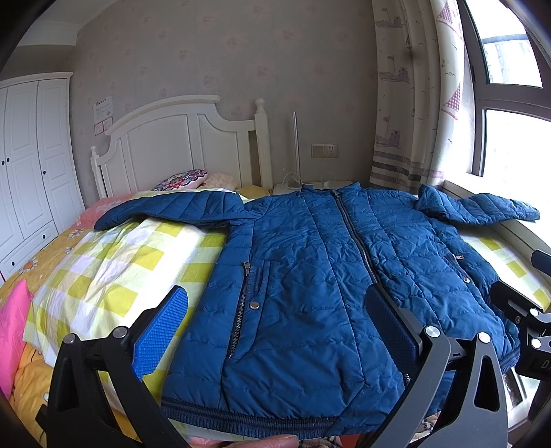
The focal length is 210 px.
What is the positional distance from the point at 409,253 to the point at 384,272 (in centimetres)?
7.7

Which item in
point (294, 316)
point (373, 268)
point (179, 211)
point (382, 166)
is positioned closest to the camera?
point (294, 316)

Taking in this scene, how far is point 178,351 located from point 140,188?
1.56m

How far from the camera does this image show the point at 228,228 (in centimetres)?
47.6

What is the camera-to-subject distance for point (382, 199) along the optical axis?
55.3cm

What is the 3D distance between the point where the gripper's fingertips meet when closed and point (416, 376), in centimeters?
9.9

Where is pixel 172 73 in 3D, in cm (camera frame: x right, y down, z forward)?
(-70.0, -104.1, 101.9)

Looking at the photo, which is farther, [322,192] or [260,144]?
[260,144]

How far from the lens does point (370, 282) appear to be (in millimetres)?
274

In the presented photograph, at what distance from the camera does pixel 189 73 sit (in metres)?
1.03

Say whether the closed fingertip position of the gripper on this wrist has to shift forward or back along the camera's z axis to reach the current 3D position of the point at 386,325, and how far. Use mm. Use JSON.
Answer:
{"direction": "back", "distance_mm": 51}

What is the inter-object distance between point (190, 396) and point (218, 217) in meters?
0.37

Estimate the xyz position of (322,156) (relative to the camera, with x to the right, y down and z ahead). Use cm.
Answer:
(28.5, -45.0, 126.8)

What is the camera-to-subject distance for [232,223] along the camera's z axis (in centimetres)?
46.0

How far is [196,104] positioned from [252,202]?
0.96 m

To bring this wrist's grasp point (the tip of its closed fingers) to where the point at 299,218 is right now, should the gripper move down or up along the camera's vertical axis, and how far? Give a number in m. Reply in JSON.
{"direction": "up", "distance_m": 0.058}

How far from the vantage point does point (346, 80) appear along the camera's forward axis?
103.4cm

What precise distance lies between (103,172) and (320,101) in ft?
5.76

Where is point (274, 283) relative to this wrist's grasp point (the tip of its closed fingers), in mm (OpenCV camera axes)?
(-3, 44, 165)

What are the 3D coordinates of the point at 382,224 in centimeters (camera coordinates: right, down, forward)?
(23.1, -0.8, 42.4)

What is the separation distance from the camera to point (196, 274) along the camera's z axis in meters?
0.35

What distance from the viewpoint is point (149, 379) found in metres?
0.17

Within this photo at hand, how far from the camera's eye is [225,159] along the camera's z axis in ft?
4.15

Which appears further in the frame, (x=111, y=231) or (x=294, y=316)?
(x=111, y=231)

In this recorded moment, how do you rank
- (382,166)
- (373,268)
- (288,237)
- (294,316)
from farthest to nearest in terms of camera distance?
1. (382,166)
2. (288,237)
3. (373,268)
4. (294,316)

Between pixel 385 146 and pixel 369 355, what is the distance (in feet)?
3.48

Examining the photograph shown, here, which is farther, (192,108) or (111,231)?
(192,108)
